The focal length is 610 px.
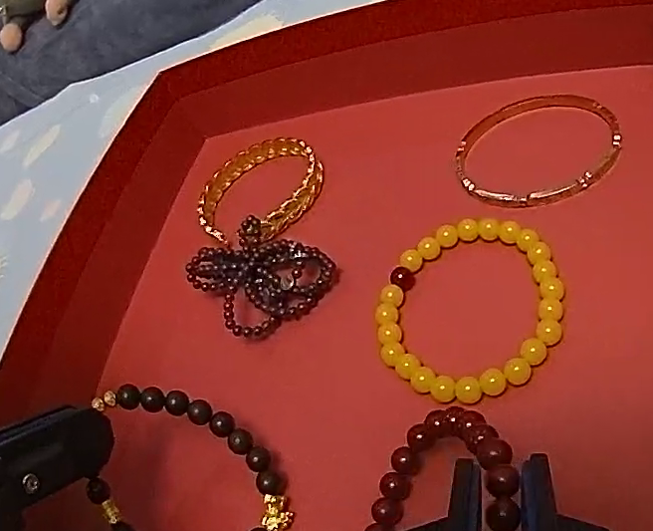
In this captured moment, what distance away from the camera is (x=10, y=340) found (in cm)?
21.1

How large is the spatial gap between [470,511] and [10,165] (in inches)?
19.75

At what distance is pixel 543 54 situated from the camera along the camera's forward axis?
0.23 metres

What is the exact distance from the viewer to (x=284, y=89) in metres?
0.28

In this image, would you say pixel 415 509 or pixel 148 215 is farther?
pixel 148 215

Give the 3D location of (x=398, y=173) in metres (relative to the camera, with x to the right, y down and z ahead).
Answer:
(0.027, -0.036, 0.238)

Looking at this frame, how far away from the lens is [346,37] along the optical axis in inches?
9.96

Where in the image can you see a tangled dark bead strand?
(264, 278)

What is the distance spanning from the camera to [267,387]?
0.674ft

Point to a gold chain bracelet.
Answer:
(259, 175)

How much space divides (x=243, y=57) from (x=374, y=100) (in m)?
0.07

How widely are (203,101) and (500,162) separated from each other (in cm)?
15.7

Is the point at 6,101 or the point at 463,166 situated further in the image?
the point at 6,101

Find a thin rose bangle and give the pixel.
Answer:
(537, 143)

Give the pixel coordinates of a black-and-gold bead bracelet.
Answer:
(220, 427)

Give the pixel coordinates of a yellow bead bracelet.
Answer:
(545, 296)

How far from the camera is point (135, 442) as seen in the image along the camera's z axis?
219 mm

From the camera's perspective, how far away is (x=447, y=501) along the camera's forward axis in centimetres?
15.3

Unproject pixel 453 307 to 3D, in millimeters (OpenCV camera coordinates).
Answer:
(39, 13, 189)

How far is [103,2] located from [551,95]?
904 mm

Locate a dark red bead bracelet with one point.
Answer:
(398, 472)

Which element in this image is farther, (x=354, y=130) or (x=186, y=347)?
(x=354, y=130)

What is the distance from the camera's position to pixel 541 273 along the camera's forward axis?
6.92 inches
